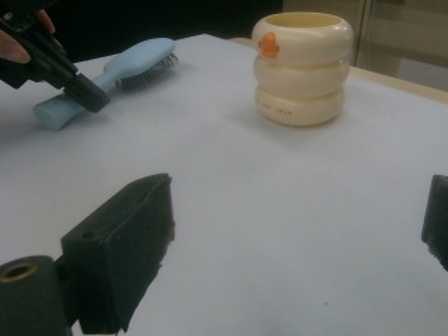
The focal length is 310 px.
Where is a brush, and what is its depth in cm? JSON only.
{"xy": [147, 59], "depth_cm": 41.4}
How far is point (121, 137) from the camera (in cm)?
31.8
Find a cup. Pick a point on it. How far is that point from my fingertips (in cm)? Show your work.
Where the fingertips would meet: pixel (293, 185), depth: about 11.2 cm
Cup: pixel (301, 39), depth: about 27.8 cm
Ahead = object depth - fingertip depth = 27.8 - 11.2 = 16.6 cm
Right of the fingertips: about 2.0 cm
Down from the fingertips: about -12.4 cm
Distance = sqrt(ahead^2 + right^2 + down^2) = sqrt(16.6^2 + 2.0^2 + (-12.4)^2) = 20.8 cm
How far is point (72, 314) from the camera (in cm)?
6.1
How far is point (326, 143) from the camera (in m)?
0.306
